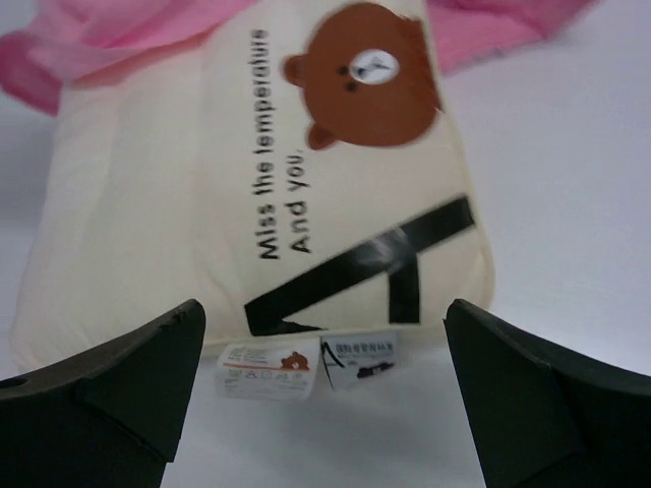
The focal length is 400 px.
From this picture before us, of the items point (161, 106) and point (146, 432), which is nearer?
point (146, 432)

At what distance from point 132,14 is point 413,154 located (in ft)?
0.69

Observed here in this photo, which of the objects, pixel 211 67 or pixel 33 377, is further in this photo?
pixel 211 67

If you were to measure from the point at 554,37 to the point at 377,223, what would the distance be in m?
0.21

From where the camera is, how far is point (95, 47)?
256 mm

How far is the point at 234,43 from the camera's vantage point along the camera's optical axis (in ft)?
0.81

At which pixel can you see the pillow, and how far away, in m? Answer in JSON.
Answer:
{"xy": [204, 203], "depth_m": 0.212}

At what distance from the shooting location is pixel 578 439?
71 millimetres

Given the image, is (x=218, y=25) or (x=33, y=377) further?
(x=218, y=25)

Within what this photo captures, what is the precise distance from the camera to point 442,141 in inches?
7.79

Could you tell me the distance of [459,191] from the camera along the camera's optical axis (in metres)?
0.19

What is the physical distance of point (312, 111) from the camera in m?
0.21

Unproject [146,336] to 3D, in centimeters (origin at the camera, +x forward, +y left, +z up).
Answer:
(10.5, 4.9, -2.4)

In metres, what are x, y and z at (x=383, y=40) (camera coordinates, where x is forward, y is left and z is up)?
(0.217, -0.029, 0.113)

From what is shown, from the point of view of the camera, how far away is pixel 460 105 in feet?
0.93

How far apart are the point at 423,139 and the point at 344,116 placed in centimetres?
4.2

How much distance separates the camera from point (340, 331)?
0.18 metres

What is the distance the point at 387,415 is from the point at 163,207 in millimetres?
176
